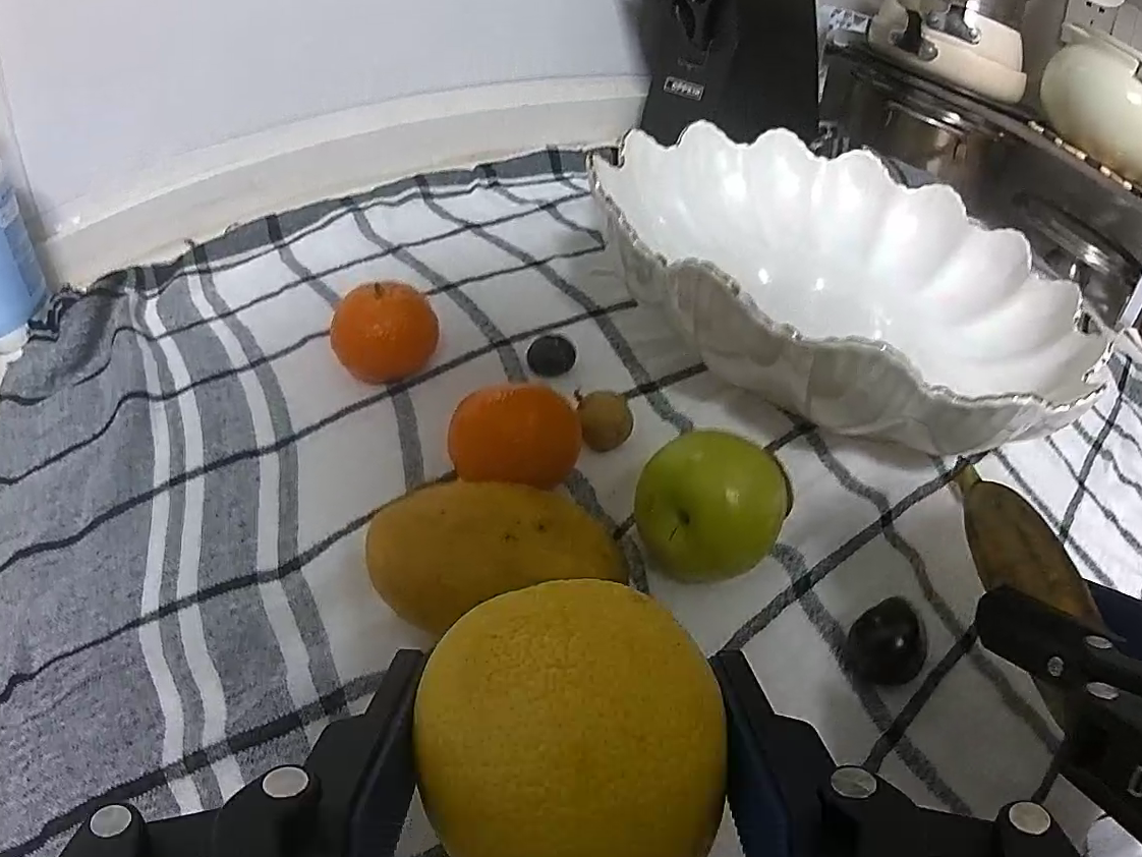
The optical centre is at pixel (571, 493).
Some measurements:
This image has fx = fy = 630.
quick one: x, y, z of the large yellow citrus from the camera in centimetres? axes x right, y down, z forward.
0.0, 3.5, 8.0
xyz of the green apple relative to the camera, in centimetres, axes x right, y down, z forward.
4.2, 0.1, 18.0
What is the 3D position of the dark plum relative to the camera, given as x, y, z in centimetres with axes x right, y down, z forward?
10.0, 4.4, 17.5
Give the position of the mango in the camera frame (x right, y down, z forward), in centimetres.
-2.1, 1.3, 17.1
